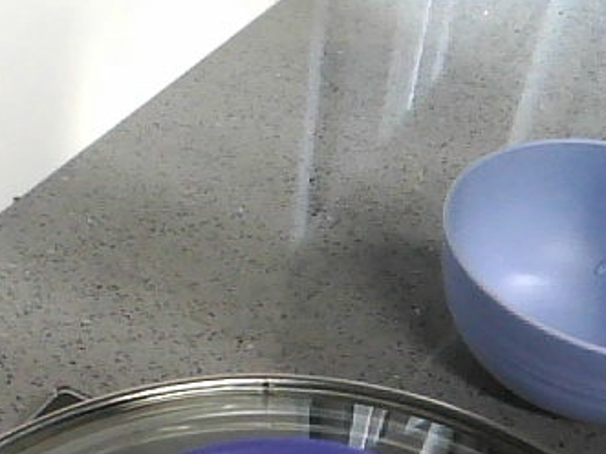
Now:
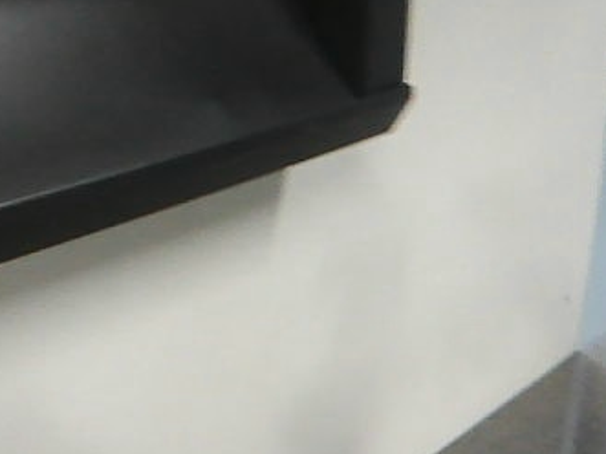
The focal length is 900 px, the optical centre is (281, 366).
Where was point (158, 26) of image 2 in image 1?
out of view
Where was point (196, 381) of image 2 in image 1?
out of view
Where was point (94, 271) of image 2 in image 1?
out of view
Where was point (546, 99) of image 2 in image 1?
out of view
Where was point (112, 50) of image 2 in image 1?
out of view
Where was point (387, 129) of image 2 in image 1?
out of view
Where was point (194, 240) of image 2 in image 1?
out of view
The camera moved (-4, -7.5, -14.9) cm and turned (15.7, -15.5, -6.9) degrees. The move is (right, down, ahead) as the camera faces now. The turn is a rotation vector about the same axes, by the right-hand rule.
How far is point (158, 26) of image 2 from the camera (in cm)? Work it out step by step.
Same point in image 1: out of view, so can't triangulate
Depth ≈ 31.9 cm
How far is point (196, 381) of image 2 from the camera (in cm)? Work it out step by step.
Same point in image 1: out of view, so can't triangulate
Depth ≈ 48.2 cm
